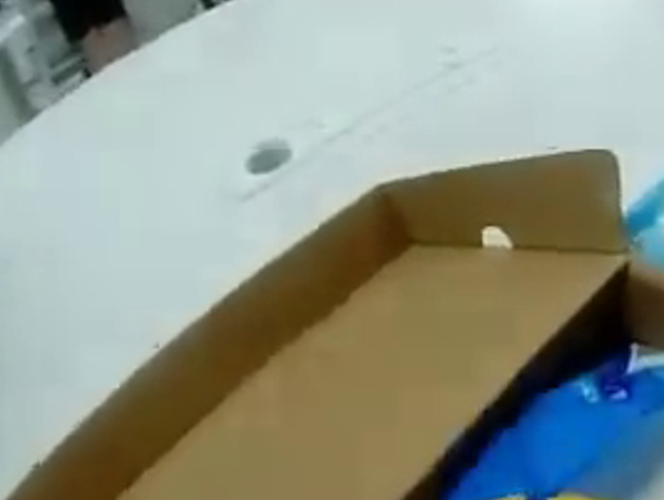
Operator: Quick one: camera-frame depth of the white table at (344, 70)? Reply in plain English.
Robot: 53 cm.
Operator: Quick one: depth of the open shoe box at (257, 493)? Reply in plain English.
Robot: 17 cm.
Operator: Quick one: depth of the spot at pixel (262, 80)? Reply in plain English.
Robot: 57 cm.
